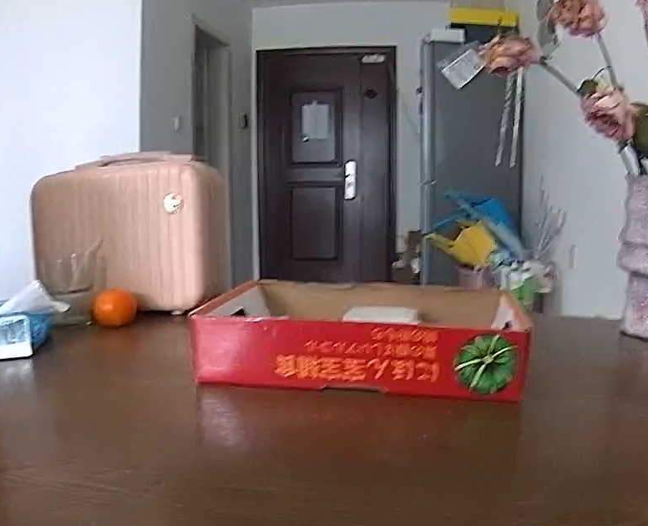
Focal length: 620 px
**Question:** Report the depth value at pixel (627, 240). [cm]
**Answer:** Looks like 83.7 centimeters.

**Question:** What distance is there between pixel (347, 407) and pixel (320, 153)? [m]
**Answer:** ~4.752 meters

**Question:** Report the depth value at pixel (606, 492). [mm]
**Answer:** It's about 373 millimeters away.

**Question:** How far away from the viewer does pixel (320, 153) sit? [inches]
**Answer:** Pixel (320, 153) sits about 203.8 inches away.

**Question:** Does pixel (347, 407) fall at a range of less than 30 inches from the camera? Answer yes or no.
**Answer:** yes

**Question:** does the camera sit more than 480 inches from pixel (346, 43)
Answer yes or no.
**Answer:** no

